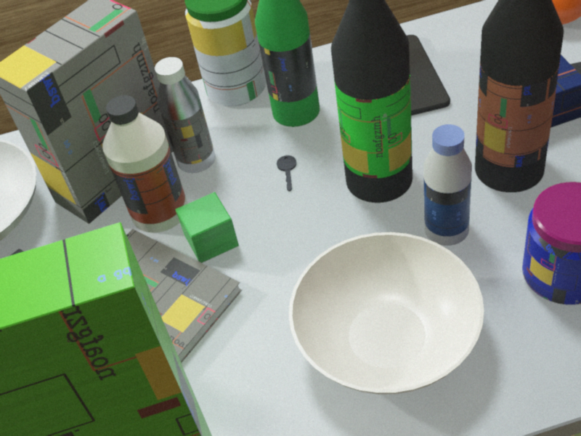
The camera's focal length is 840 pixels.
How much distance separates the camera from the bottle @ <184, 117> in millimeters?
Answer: 931
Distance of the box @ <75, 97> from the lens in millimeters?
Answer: 866
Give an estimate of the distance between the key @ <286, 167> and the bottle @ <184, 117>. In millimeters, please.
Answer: 134
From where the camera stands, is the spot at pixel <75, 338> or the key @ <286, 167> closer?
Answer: spot at pixel <75, 338>
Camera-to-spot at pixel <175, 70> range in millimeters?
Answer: 899
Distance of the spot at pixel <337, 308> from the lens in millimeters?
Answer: 829
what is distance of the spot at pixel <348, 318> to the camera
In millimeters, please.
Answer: 826
